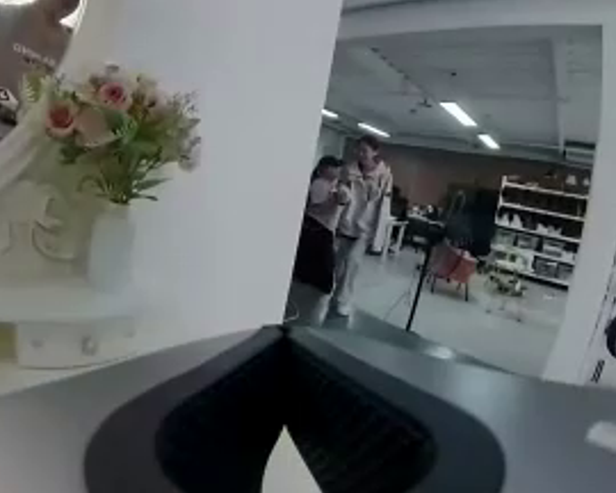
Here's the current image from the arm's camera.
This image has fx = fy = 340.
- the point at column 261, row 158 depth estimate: 758 mm
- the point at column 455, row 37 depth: 2438 mm
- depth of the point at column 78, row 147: 336 mm
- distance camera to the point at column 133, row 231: 447 mm
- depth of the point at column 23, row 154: 350 mm
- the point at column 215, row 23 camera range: 542 mm
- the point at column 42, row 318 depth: 342 mm
